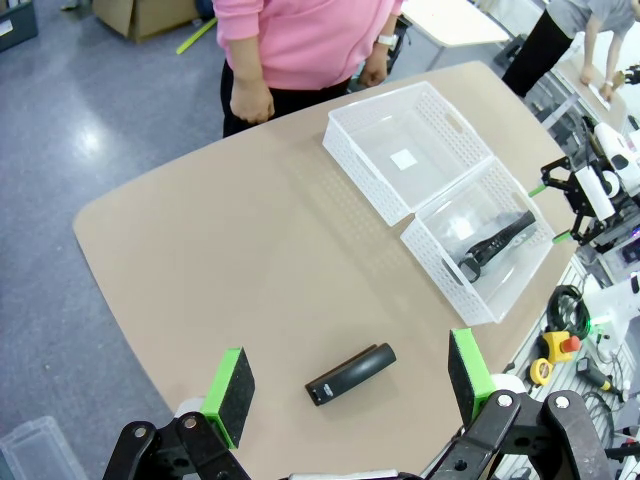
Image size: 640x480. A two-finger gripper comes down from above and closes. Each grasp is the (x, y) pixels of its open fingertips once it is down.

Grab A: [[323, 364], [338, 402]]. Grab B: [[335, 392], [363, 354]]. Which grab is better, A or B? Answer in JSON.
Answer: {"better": "A", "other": "too_narrow"}

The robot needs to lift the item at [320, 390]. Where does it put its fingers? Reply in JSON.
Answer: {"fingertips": [[338, 358], [356, 390]]}

